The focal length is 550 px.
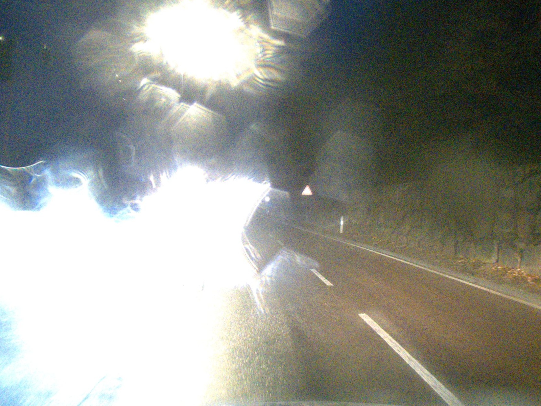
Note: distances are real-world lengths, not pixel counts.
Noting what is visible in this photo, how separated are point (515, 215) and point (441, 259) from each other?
2.69 metres

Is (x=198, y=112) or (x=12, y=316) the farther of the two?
(x=198, y=112)

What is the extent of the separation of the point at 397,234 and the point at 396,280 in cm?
981

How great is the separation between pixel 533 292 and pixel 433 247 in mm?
8036

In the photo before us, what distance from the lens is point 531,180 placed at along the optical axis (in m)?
12.2

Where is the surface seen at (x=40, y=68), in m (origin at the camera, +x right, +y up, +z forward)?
(-7.36, 4.11, 17.54)

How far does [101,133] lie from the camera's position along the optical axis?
16.9 meters

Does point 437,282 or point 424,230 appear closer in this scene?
point 437,282

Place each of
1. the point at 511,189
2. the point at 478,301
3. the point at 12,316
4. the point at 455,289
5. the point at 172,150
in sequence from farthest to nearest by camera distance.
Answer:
the point at 172,150 > the point at 511,189 > the point at 455,289 > the point at 478,301 > the point at 12,316

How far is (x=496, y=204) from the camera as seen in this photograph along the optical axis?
45.6 feet

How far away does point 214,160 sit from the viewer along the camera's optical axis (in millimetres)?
25468

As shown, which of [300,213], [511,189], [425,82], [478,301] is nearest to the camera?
[478,301]

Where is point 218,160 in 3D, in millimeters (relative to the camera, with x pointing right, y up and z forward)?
(-2418, 1896, 25448)

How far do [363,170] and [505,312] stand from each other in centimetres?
3523

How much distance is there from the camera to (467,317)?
8.11m

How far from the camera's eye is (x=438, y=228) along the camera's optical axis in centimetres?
1718

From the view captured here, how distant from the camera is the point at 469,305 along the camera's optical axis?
894cm

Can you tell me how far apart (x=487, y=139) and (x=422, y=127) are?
20.1 ft

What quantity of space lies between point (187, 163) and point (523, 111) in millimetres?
14234

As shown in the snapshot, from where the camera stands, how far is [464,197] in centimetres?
1570

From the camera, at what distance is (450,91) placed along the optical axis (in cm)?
2629

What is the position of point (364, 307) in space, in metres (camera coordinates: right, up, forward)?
(1.51, -1.60, 8.75)

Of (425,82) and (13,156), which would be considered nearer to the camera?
(425,82)
